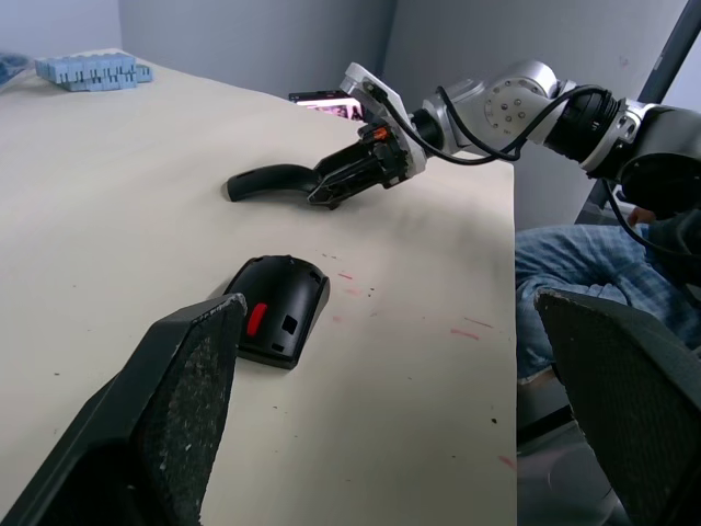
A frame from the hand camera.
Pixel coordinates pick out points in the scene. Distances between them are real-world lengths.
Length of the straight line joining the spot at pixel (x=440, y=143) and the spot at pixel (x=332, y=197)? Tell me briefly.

They're about 4.7 in apart.

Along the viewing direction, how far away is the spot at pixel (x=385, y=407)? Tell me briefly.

9.2 in from the camera.

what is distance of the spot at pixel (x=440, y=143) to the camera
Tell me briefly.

That's 16.7 in.

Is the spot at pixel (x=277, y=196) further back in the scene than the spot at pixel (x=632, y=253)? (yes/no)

no

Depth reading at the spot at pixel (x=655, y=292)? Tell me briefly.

Its depth is about 35.8 in.

